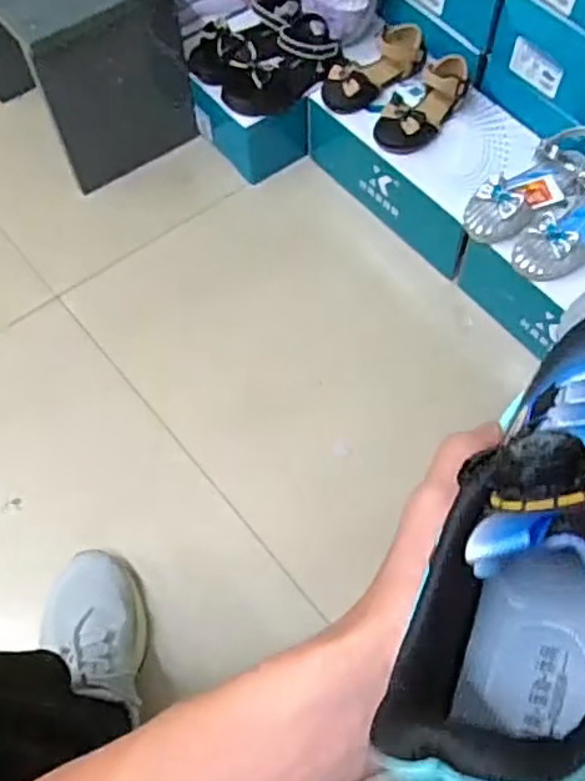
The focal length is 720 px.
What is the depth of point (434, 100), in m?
1.00
